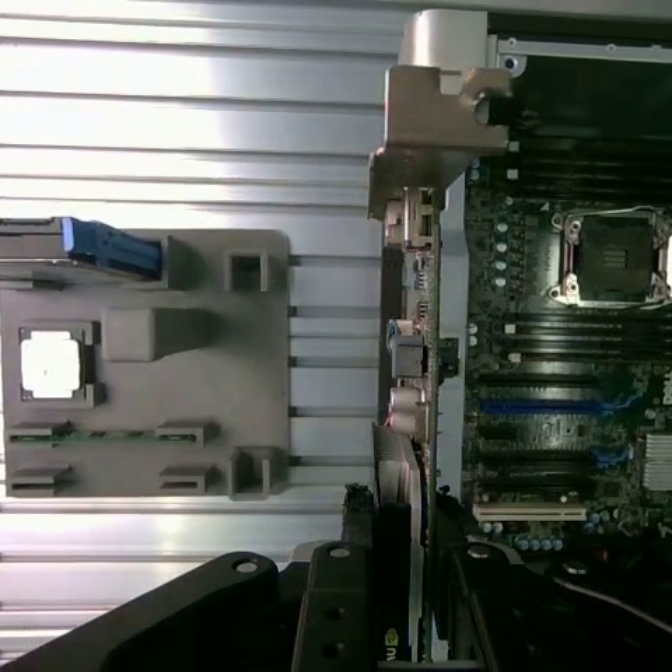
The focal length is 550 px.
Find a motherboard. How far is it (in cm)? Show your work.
Location: (629, 272)
Opposite edges: (606, 534), (633, 144)
Apparent size = sqrt((633 - 606)^2 + (534 - 144)^2) = 391 px
Physical size ≈ 30.6 cm
Distance = focal length * physical size / apparent size = 550 * 30.6 / 391 = 43.0 cm
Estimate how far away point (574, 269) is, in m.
0.42
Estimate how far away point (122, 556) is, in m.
0.44
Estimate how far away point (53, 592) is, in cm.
43.7
